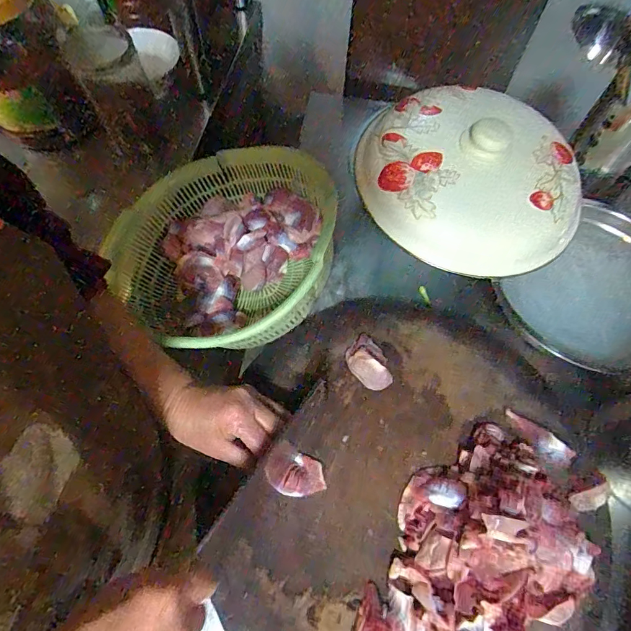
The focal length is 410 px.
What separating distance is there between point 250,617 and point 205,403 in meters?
0.185

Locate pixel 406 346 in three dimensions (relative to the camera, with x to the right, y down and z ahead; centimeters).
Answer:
(10.1, 3.5, 45.9)

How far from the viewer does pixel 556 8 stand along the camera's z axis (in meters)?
0.405

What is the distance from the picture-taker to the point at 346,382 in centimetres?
44.6

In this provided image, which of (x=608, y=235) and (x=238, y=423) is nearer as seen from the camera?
(x=238, y=423)

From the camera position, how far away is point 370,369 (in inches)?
16.90

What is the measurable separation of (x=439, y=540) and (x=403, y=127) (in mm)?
436

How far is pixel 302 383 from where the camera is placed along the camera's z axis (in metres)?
0.445

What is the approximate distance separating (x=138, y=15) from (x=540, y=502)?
32.23 inches

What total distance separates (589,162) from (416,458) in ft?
1.460

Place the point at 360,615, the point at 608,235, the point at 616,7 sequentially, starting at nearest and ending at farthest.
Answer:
the point at 360,615
the point at 616,7
the point at 608,235

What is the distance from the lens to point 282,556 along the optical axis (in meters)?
0.378

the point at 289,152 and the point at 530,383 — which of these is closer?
the point at 530,383

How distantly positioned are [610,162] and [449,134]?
230mm

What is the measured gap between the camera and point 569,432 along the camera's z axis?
0.430 m

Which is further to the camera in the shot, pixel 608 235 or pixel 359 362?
pixel 608 235

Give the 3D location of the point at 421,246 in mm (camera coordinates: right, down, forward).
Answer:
(117, -77, 460)

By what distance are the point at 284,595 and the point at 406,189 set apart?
415 millimetres

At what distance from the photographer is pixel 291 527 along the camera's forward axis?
38.8 cm

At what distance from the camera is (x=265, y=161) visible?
53.5cm

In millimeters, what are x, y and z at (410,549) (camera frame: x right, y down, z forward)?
(87, 215, 380)

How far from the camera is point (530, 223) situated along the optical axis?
18.13 inches

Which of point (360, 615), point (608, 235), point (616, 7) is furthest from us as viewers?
point (608, 235)
